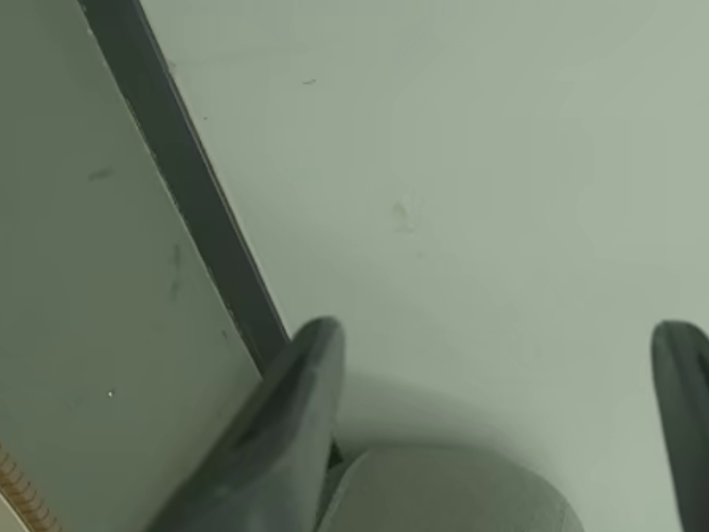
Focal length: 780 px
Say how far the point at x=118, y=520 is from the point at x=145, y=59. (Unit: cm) Roughly 37.6 centimetres in a straight line.
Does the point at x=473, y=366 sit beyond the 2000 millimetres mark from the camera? No
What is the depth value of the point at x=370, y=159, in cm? It's roughly 65.3 centimetres from the lens.
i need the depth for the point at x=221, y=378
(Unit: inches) Somewhere near 31.4 inches.
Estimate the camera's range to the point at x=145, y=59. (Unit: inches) The point at x=145, y=59 sits about 26.7 inches away.
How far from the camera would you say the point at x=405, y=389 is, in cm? Approximately 78.3 centimetres.
